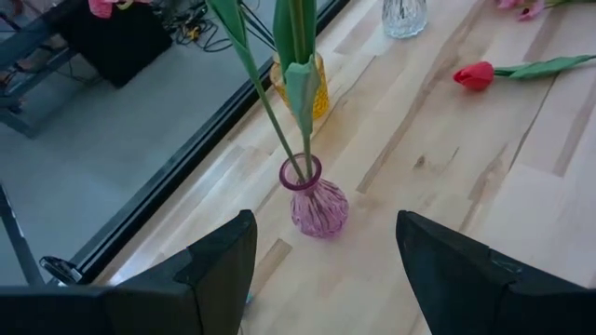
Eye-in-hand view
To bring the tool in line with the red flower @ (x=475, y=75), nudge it right.
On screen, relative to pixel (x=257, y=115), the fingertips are lower.
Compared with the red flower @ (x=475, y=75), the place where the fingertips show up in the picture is lower.
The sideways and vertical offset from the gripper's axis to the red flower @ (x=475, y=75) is 201 mm to the right and 39 mm up.
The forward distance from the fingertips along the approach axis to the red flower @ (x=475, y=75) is 284 mm.
